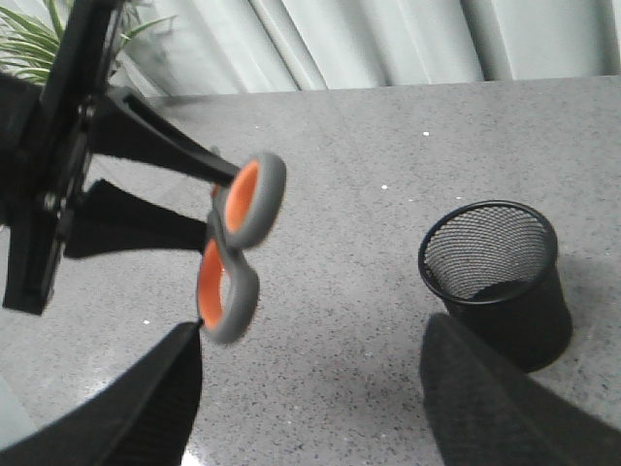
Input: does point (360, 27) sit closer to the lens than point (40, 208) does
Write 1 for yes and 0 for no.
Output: 0
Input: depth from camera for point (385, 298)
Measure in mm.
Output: 448 mm
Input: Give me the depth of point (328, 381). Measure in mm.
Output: 417 mm
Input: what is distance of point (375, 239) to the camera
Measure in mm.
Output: 510 mm
